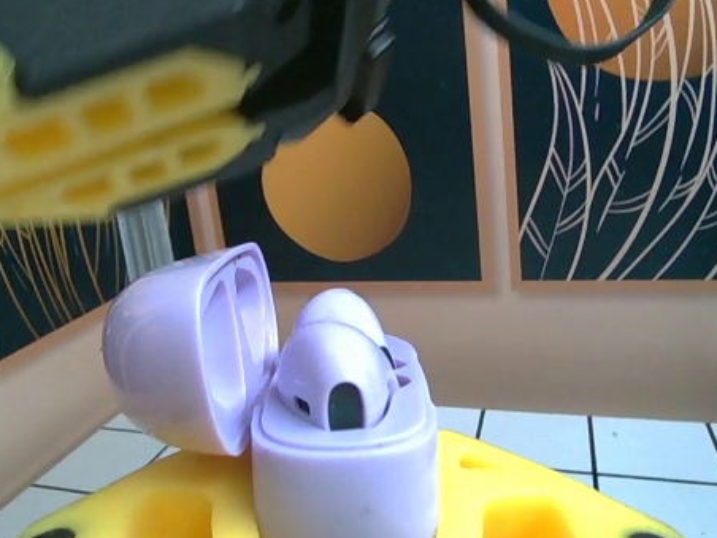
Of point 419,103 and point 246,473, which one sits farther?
point 419,103

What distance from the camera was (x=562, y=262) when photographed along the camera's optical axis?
65.3 centimetres

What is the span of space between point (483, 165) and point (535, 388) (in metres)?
0.251

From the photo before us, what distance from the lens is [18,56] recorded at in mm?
83

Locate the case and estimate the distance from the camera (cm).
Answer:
(346,484), 5.8 cm

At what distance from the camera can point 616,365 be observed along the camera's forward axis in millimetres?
667

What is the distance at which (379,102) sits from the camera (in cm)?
65.8

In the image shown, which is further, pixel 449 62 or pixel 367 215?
pixel 367 215

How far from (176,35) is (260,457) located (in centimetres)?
6.0

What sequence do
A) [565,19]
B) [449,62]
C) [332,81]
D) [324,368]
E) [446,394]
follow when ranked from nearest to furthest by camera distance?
[324,368], [332,81], [565,19], [449,62], [446,394]

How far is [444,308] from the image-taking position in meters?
0.706

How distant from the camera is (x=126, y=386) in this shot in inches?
2.70

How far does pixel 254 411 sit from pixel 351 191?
0.640m

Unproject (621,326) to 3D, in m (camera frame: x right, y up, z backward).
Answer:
(0.270, -0.058, -0.654)

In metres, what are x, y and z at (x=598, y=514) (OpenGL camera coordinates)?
(0.024, -0.025, -0.066)

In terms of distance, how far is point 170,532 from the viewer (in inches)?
2.73

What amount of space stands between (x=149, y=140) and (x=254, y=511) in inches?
2.91

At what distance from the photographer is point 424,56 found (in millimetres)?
630
